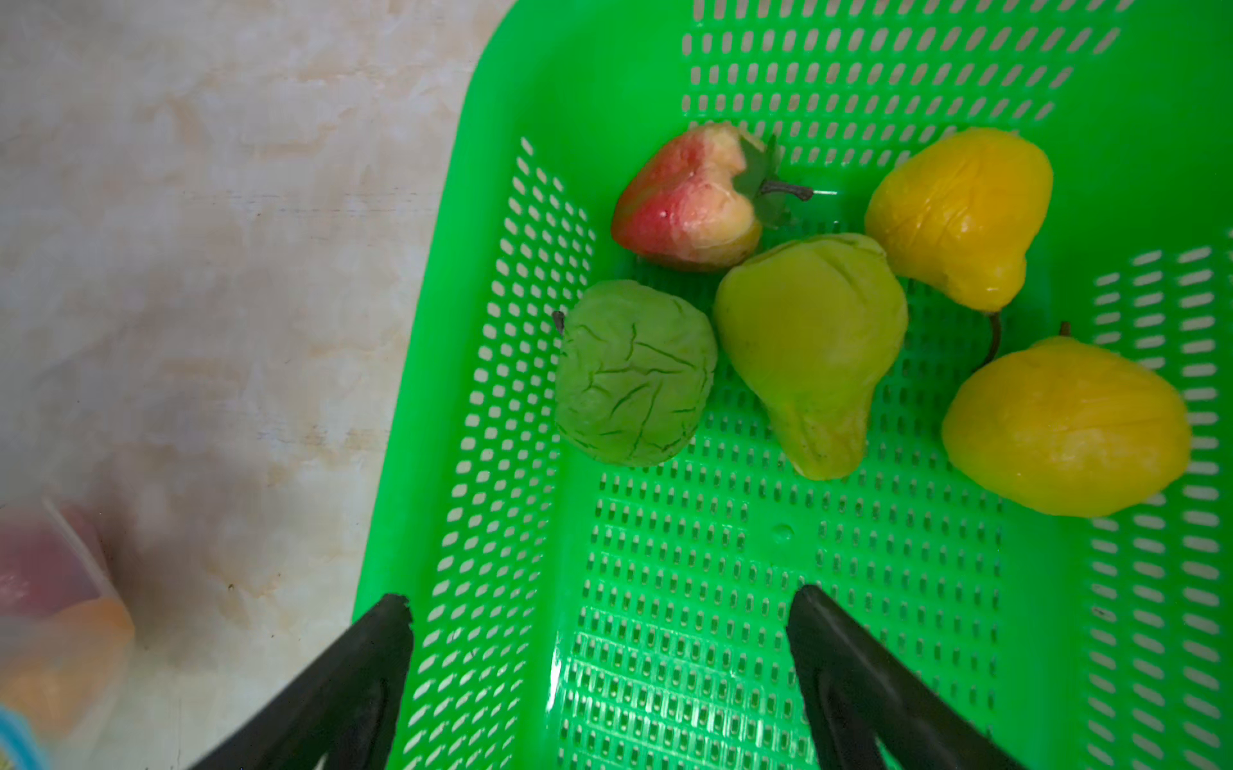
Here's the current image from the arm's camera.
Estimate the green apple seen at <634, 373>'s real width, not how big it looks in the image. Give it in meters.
Around 0.055 meters across.
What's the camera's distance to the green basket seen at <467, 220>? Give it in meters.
Somewhere near 0.139 meters.
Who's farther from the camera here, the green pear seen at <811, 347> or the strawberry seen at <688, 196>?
The strawberry, I'd say.
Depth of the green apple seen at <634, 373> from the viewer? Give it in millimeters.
The depth is 145 millimeters.
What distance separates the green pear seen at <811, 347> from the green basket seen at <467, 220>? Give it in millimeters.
Around 118 millimeters.
